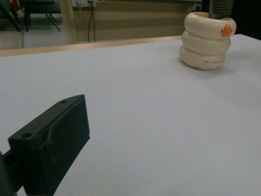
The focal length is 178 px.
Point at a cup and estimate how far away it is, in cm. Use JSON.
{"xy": [207, 39], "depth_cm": 33.7}
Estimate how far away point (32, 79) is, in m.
0.273
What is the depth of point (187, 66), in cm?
37.9
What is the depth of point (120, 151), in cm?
18.1
